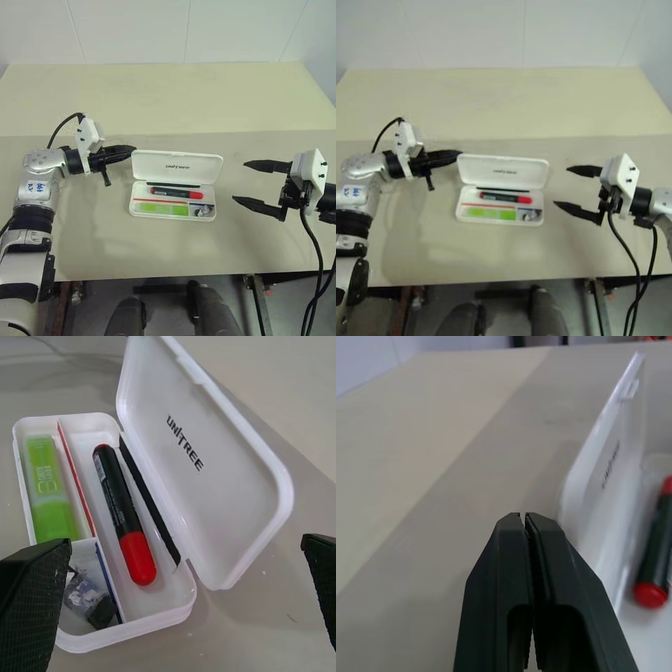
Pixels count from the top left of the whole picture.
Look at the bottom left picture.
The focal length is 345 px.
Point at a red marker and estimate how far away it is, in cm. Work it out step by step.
Location: (120, 508)
Edges: (112, 519), (135, 511)
Apparent size = sqrt((135 - 112)**2 + (519 - 511)**2) = 24 px
Physical size ~ 1.7 cm
Distance = focal length * physical size / apparent size = 345 * 1.7 / 24 = 24.4 cm
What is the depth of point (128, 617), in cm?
20.7
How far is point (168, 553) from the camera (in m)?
0.242
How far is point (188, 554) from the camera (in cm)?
23.0
